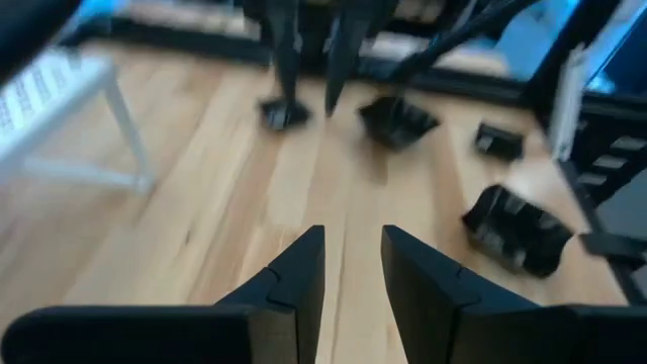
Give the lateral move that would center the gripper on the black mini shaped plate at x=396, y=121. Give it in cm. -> Right 8.5 cm
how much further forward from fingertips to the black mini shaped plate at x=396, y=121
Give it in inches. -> 13.8 in
